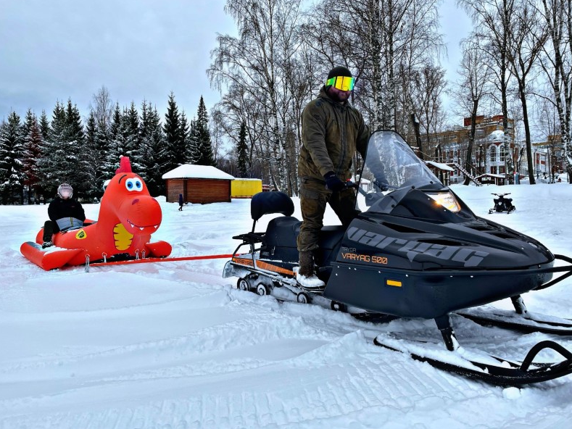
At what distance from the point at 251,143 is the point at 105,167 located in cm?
1327

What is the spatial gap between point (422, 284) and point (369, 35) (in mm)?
10767

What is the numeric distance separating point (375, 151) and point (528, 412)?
1862 millimetres

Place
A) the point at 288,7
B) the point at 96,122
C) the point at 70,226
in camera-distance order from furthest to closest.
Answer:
the point at 96,122
the point at 288,7
the point at 70,226

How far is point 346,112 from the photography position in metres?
3.18

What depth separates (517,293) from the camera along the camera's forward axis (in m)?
2.08

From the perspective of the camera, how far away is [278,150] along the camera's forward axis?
16901 mm

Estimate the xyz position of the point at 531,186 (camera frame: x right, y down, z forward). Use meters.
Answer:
(10.16, -1.16, 15.88)

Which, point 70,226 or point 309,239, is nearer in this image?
point 309,239

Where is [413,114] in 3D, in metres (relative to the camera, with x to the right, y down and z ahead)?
(7.98, -6.28, 23.95)

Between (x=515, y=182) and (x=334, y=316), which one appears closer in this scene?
(x=334, y=316)

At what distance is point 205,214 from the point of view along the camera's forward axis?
727 inches

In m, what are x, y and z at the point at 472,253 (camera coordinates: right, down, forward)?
(1.00, 0.21, 2.06)

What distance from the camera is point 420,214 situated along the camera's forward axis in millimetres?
2456

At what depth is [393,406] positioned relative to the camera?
171 centimetres

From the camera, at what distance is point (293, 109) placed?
2149cm

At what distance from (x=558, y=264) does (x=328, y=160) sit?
11.7 ft

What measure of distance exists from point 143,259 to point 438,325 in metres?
4.27

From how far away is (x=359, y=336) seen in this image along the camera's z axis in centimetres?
246

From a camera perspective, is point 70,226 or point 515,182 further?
point 515,182

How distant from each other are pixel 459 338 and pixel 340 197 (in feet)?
4.42

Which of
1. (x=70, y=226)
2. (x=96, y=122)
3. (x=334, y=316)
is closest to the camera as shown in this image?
(x=334, y=316)

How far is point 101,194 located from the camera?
3156 centimetres
